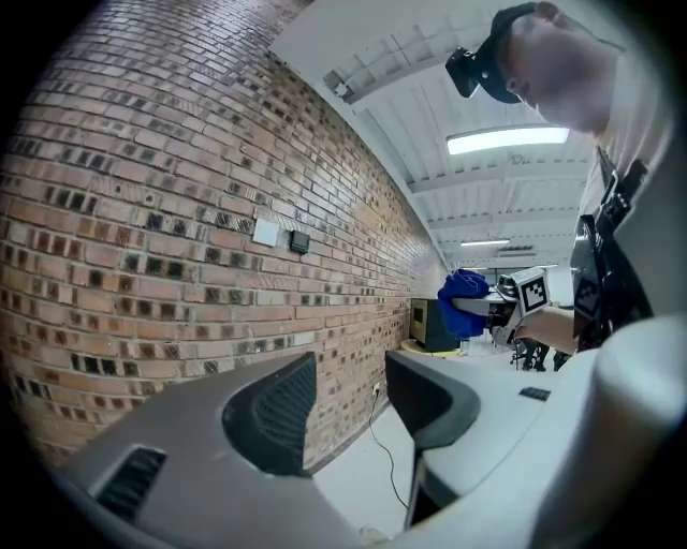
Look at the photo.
pixel (x=360, y=409)-the panel located at (x=301, y=243) closer to camera = panel located at (x=301, y=243)
distance camera to pixel (x=232, y=340) (metres) = 0.461
farther from camera (pixel (x=429, y=276) vs pixel (x=368, y=239)) = pixel (x=429, y=276)
the panel located at (x=301, y=243) / pixel (x=356, y=255) distance (metres) = 0.451
closest to lens, pixel (x=407, y=147) or pixel (x=356, y=255) = pixel (x=356, y=255)
pixel (x=430, y=235) distance from viewpoint (metres) = 3.427
Euclidean pixel (x=430, y=235)–pixel (x=368, y=239) (metres) = 2.958
